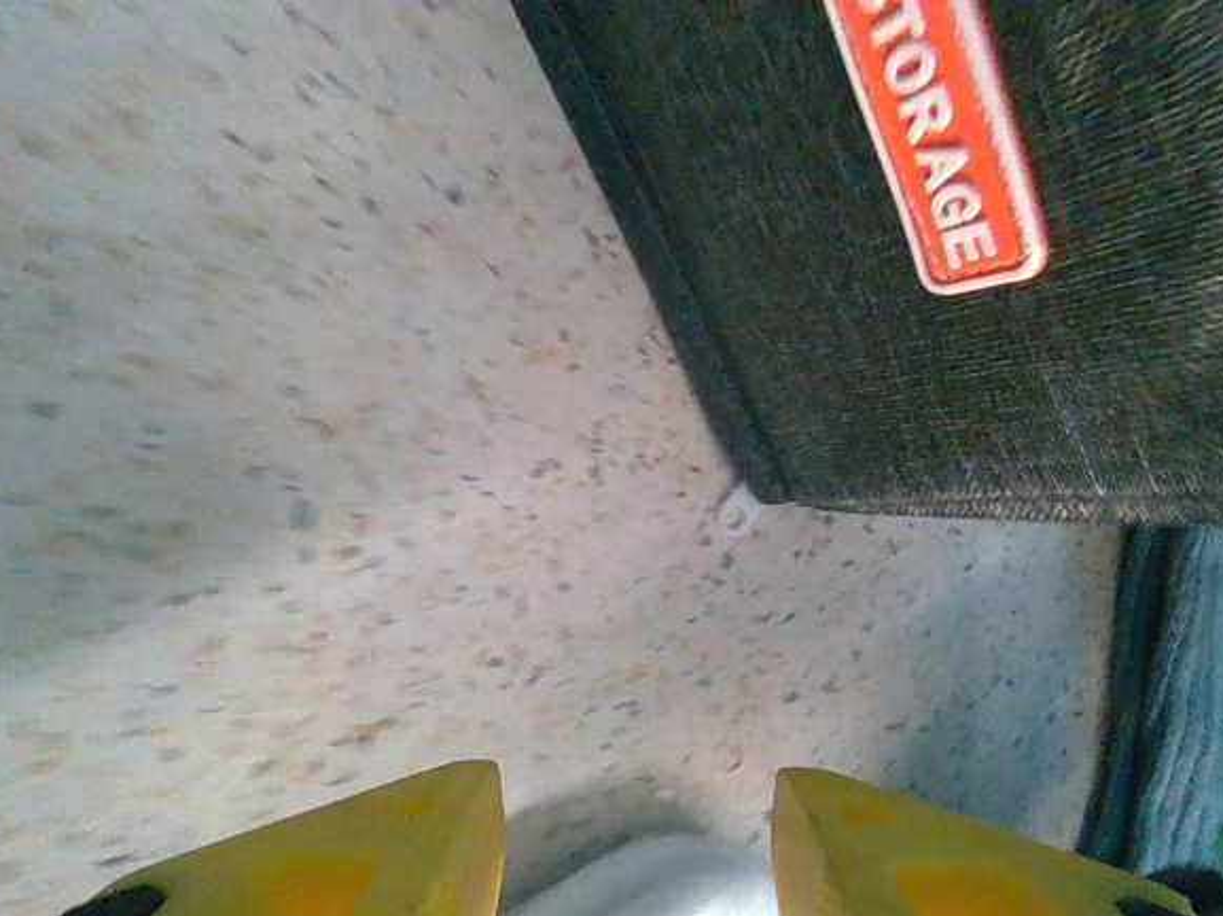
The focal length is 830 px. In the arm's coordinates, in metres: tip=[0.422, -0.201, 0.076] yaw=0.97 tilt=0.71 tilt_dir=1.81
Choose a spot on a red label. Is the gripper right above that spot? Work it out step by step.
Red label: at (942, 141)
Spot straight below the gripper: (463, 707)
Gap right in the image ~ 0.036 m
Gap up in the image ~ 0.079 m
Image right, in the arm's axes = (cos(yaw), sin(yaw)) = (cos(0.97), sin(0.97)) = (0.565, 0.825)
Image up, in the arm's axes = (-sin(yaw), cos(yaw)) = (-0.825, 0.565)
Move = gap right * image right + gap up * image up = 0.036 * (0.565, 0.825) + 0.079 * (-0.825, 0.565) = (-0.045, 0.074) m
Goal = tip + move = (0.422, -0.201) + (-0.045, 0.074) = (0.377, -0.127) m
Length of the move = sqrt((-0.045)**2 + 0.074**2) = 0.087 m
Lined up (within 0.02 m)? 0.087 >= 0.02, so no
